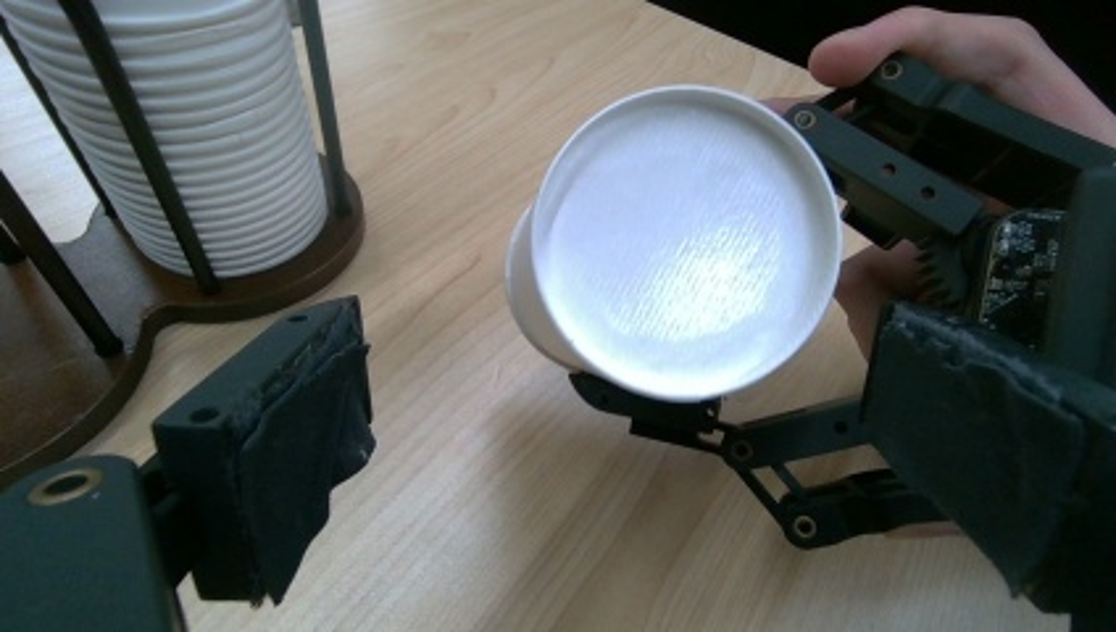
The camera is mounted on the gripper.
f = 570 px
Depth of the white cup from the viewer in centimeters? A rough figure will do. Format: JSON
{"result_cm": 10}
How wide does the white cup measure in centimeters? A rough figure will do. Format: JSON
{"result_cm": 5}
